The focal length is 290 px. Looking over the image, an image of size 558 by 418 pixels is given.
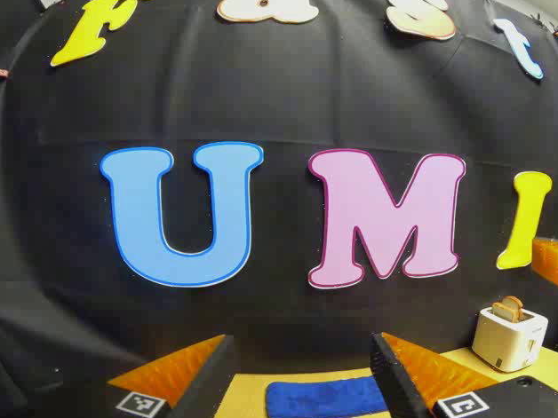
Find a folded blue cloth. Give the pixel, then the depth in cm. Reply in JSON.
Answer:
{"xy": [320, 399], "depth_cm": 53.5}

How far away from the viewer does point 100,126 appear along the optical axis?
531 millimetres

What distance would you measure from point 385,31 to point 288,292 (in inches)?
28.58

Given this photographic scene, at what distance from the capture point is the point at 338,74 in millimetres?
533

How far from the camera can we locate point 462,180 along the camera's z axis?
556 mm

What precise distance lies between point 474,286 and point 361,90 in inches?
23.45

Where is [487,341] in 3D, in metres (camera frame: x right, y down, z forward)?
(0.565, 0.419, 0.543)

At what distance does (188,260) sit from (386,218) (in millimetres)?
403

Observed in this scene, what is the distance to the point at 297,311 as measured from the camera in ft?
1.811

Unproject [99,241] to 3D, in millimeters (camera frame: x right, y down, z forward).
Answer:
(-397, 82, 536)

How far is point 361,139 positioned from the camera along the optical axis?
1.756 ft

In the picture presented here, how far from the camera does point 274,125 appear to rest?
1.751 feet

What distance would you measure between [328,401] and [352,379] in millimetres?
101

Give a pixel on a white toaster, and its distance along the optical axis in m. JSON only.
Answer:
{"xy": [509, 336], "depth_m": 0.462}

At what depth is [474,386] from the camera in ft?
0.224

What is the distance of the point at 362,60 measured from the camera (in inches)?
20.99
